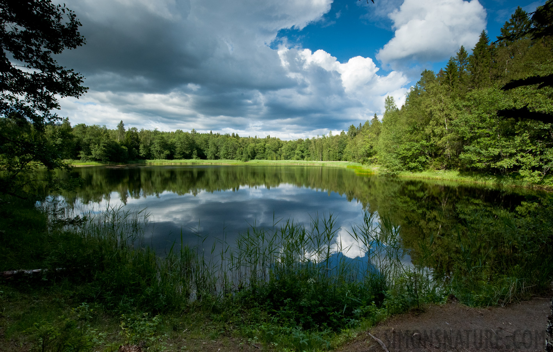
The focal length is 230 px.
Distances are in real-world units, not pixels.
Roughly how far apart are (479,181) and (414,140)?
11.7m

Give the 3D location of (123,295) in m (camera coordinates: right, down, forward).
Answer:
(-3.17, 2.47, 4.83)

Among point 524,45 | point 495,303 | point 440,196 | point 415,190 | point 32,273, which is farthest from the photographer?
point 524,45

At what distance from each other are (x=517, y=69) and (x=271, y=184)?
1068 inches

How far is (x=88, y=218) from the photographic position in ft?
34.9

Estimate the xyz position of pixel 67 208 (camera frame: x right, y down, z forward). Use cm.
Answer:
(-1089, 170, 1212)

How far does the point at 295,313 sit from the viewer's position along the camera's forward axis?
4457mm

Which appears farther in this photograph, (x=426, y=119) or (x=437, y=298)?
(x=426, y=119)

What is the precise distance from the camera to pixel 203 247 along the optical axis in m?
8.28

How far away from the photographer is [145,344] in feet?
11.3

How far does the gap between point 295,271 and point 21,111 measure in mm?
9547

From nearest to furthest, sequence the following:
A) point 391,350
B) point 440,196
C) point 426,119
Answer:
point 391,350 < point 440,196 < point 426,119

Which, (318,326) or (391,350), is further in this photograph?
(318,326)

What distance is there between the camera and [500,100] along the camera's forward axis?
21875mm

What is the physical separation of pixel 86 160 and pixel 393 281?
7405cm

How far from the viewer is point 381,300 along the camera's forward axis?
16.5 ft

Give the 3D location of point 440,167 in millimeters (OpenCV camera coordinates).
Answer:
(23512, -1257, 33344)

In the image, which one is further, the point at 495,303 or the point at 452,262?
the point at 452,262

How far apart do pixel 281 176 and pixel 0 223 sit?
32.5 meters

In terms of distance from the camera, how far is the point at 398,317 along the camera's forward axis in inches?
148

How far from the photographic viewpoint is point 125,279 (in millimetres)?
5176

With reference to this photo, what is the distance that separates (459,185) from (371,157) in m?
33.6

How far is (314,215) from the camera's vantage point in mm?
13391
